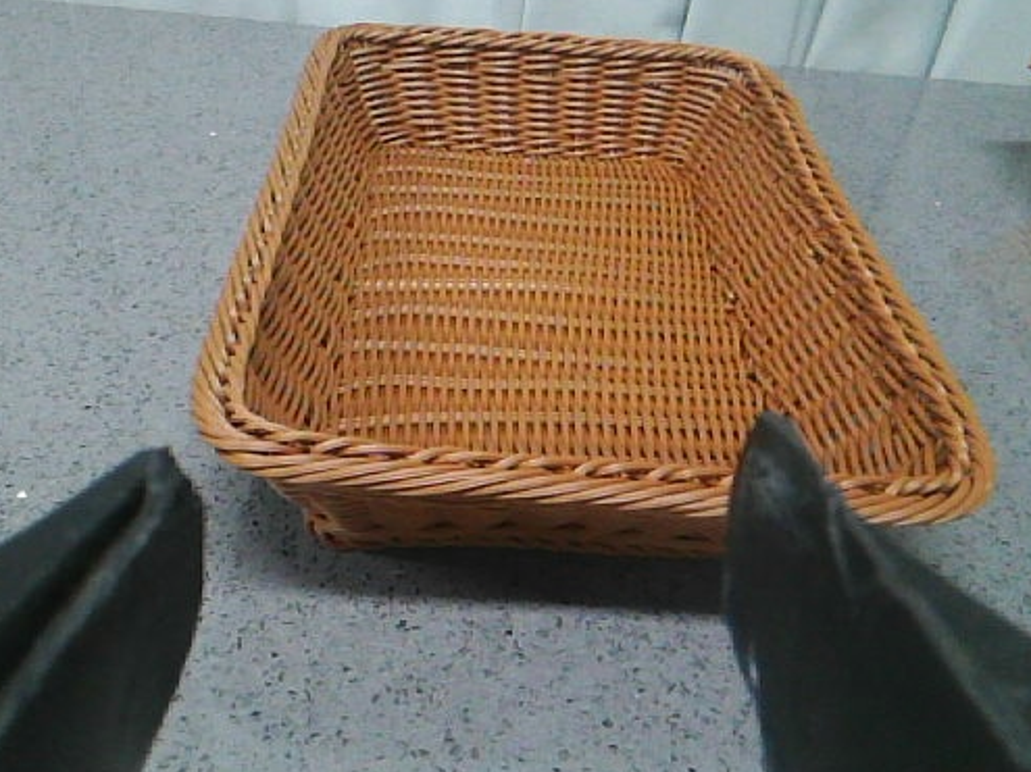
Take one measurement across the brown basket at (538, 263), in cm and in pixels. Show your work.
True size ≈ 24.5 cm
Opposite edges: (226, 283), (904, 298)
Size in the image = √((904 - 226)² + (298 - 283)²) = 678 px
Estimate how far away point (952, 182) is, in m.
0.625
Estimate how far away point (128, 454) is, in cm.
37.0
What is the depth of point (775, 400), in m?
0.407
